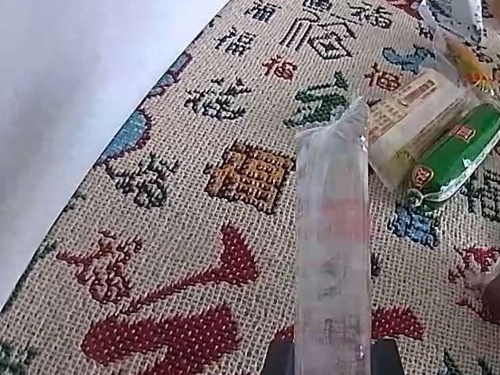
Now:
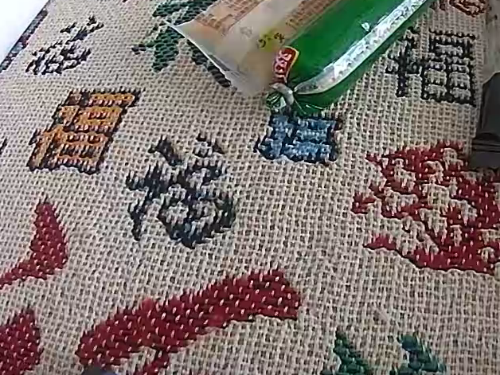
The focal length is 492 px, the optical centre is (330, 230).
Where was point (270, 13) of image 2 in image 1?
[402, 134]
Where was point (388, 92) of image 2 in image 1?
[463, 208]
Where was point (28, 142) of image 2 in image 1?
[202, 171]
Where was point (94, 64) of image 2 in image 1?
[251, 123]
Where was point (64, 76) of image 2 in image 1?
[225, 124]
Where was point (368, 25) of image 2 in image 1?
[466, 163]
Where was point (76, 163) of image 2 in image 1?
[252, 202]
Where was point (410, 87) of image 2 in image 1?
[475, 207]
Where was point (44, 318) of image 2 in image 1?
[242, 315]
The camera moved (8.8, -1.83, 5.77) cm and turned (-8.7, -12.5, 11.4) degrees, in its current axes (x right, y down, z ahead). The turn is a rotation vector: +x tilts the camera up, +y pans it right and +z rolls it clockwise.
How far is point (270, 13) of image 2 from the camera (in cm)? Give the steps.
Match in image 1: (402, 134)
Lens distortion: too large to triangulate
Depth by eye ≈ 14.8 cm
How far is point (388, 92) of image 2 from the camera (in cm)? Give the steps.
Match in image 1: (463, 208)
Lens distortion: small
Corrected for the turn = (463, 208) rotated by (8.7, 12.5, -11.4) degrees = (576, 86)
Disparity in x = 576 - 388 = 188 px
Pixels from centre = 576 - 330 = 246 px
Depth = (focal length × move right - pixels from centre × move ahead) / disparity = (492 × 8.8 - 246 × 5.77) / 188 = (4329.6 - 1419.42) / 188 = 2910.18 / 188 = 15.5 cm
